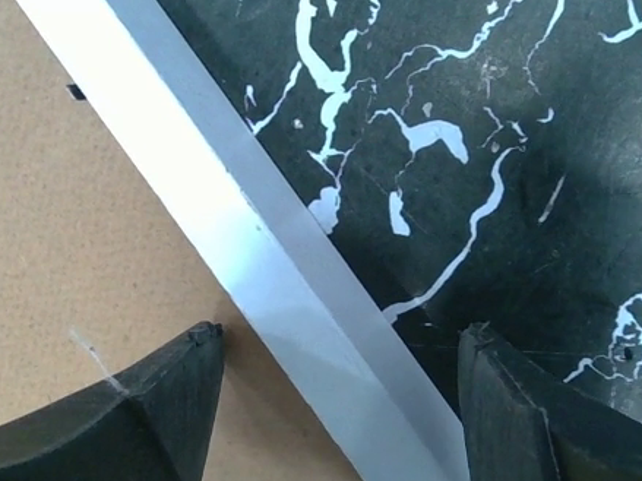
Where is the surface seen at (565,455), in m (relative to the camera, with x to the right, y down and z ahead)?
(0.027, 0.024, 0.068)

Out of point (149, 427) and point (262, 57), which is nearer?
point (149, 427)

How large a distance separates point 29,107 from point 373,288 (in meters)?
0.10

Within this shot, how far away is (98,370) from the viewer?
16.9 centimetres

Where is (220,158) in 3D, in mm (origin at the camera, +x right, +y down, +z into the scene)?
(-22, -18, 143)

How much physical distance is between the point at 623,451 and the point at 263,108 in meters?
0.12

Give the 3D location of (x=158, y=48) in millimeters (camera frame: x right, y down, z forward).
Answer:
(-37, -44, 151)

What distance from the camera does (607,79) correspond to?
5.23 inches

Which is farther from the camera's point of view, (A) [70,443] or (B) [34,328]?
(B) [34,328]

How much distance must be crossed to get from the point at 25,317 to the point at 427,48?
125mm

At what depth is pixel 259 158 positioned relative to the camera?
15.7cm

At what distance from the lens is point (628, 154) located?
134 mm

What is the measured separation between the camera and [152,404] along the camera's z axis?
0.10 m

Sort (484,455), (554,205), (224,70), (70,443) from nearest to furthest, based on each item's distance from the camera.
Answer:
(70,443) → (484,455) → (554,205) → (224,70)

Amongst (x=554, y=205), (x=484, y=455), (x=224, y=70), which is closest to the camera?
(x=484, y=455)

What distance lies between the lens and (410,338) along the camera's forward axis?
6.25 inches

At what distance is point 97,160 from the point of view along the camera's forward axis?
15.6 cm

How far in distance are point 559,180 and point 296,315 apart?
0.07m

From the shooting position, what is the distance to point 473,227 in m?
0.15

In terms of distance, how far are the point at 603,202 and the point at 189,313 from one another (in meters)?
0.10

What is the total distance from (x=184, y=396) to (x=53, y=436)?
1.42 inches

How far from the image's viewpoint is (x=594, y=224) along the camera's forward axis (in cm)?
13.9

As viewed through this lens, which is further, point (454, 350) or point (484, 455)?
point (454, 350)
